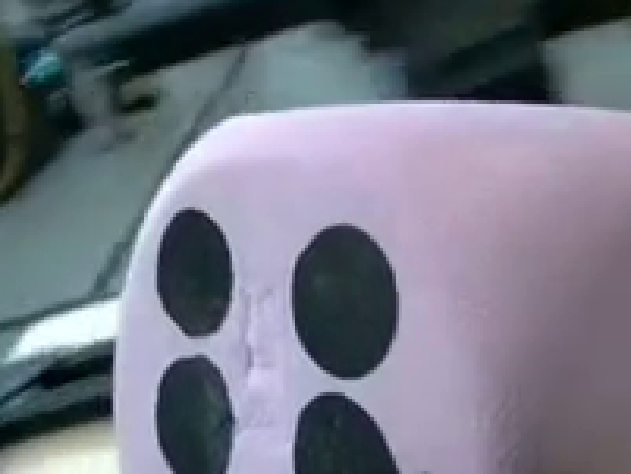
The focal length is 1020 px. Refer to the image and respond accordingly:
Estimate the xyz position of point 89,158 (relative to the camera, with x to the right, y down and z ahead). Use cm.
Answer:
(-95.4, -32.0, 453.0)

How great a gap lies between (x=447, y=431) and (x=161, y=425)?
5.2cm

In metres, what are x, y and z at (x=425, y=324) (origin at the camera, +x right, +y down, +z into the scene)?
(0.012, 0.010, 0.108)

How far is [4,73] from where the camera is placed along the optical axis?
4417 mm

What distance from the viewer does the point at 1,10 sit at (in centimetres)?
462.4

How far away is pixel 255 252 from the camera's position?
0.422 feet

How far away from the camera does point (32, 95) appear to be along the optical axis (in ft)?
14.844

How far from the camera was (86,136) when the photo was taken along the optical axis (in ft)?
15.751

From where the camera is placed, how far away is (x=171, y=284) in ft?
0.463

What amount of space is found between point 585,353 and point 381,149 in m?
0.032

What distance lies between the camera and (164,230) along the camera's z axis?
0.142 metres

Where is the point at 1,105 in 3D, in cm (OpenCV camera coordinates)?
(-127.7, -52.5, 440.5)

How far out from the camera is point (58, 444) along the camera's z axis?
0.640 meters

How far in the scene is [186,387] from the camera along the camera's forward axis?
0.457 ft
